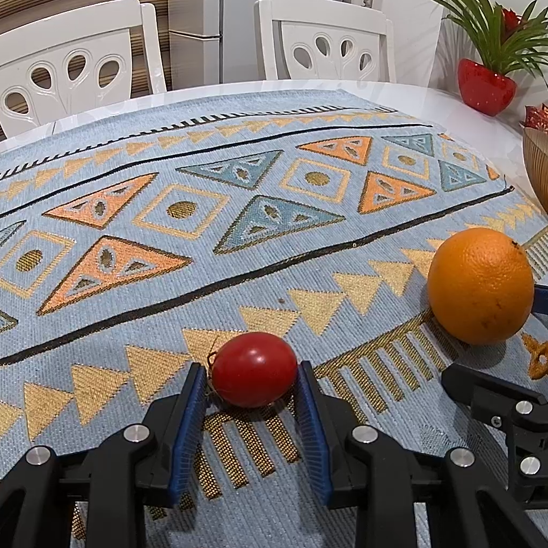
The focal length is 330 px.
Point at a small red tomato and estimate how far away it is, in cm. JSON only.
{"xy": [253, 369], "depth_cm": 10.9}
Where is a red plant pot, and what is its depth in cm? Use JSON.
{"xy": [485, 90], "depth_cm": 49.8}
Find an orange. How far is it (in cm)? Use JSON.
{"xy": [479, 277], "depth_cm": 11.8}
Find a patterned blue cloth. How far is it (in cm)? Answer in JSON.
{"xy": [50, 292], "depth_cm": 15.4}
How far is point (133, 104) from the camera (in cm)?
37.6
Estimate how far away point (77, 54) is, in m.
0.41
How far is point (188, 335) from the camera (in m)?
0.14
